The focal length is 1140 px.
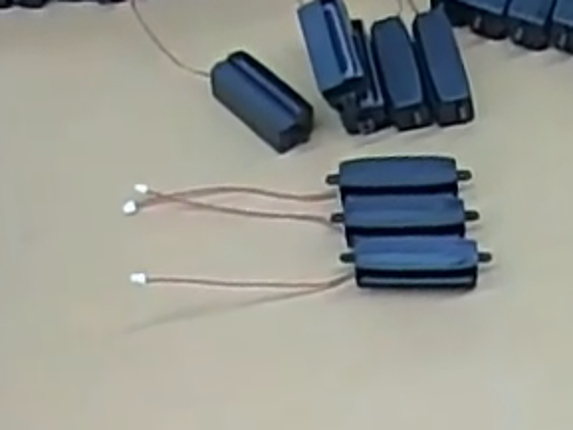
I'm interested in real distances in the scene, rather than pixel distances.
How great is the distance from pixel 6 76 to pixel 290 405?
119mm

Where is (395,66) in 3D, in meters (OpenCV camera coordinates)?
(0.026, -0.036, 0.277)

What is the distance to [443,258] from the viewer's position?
0.251 metres

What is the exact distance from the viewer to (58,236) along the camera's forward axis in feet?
0.907

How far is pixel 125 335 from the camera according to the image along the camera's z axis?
0.858ft

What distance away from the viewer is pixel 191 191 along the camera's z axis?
0.908 ft

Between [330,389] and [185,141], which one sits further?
[185,141]

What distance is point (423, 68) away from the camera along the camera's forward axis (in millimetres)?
274

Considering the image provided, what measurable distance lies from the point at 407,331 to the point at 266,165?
56 millimetres

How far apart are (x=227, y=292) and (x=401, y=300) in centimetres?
4.0

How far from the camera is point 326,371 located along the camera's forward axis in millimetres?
251

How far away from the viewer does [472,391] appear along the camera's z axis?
0.246 meters

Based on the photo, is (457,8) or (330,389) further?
(457,8)

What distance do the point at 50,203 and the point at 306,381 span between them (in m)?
0.080

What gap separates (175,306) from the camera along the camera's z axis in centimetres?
26.3

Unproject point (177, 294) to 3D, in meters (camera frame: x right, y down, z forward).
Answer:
(-0.025, 0.018, 0.264)

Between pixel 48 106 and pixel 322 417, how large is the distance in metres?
0.109

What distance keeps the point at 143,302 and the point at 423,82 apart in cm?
8.4

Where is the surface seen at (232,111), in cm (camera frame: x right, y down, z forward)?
(-1.3, -2.6, 28.5)

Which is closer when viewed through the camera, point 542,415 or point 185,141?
point 542,415

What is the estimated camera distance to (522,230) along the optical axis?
26.1 centimetres
